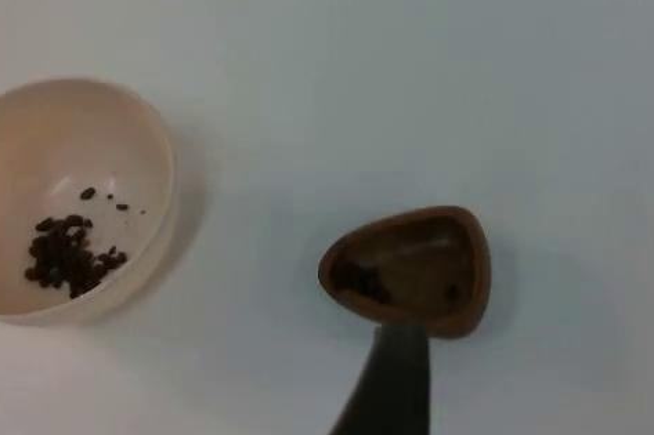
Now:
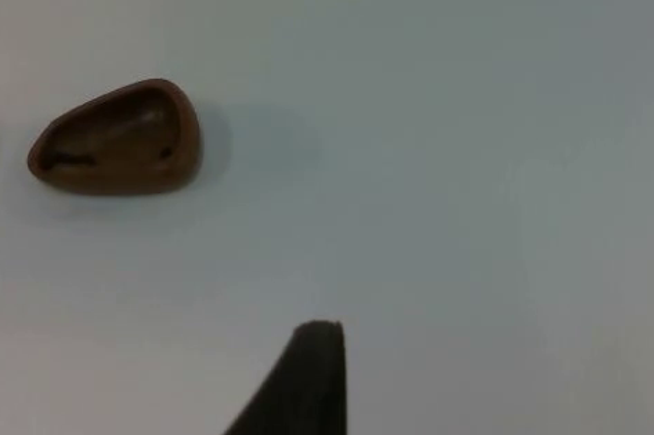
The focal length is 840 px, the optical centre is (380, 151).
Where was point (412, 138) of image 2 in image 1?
out of view
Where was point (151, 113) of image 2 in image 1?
[444, 240]
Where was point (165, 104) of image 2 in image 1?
[460, 234]
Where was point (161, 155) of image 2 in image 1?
[445, 289]
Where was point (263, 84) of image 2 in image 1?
[566, 225]
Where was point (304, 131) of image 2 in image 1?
[602, 302]
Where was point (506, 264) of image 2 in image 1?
out of view
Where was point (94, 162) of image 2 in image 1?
[380, 281]
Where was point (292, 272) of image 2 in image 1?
out of view
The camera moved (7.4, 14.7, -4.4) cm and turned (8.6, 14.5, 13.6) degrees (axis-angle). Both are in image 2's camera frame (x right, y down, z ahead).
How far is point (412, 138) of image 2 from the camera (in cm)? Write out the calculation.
In image 1: out of view, so can't triangulate
Depth ≈ 50.3 cm
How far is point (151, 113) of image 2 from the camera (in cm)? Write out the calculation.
In image 1: (444, 240)
Lens distortion: small
Without the rotation = (444, 240) rotated by (-8.6, -14.5, -13.6) degrees = (266, 379)
Shift in y = 379 − 113 = 266 px
Pixels from centre = 379 − 151 = 228 px
Depth = (focal length × move down − pixels from centre × move ahead) ÷ shift = (840 × 14.7 − 228 × (-4.4)) ÷ 266 = (12348 − (-1003.2)) ÷ 266 = 13351.2 ÷ 266 = 50.2 cm
